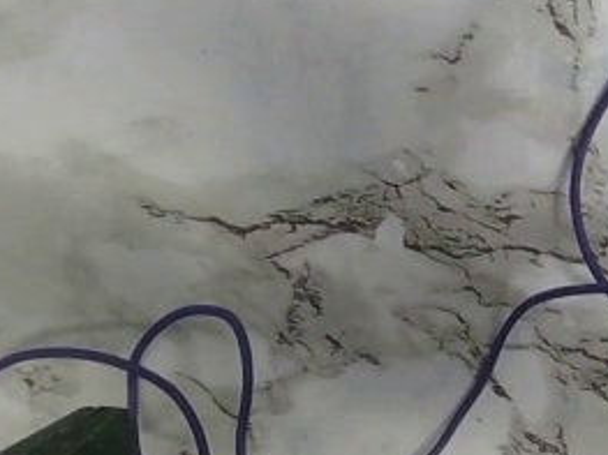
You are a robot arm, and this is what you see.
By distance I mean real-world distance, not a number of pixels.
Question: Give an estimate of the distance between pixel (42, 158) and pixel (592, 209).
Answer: approx. 3.9 inches

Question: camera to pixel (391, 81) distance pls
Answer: approx. 6.2 inches

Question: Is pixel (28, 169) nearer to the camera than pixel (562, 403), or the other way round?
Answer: pixel (28, 169)

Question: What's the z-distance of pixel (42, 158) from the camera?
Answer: approx. 6.3 inches

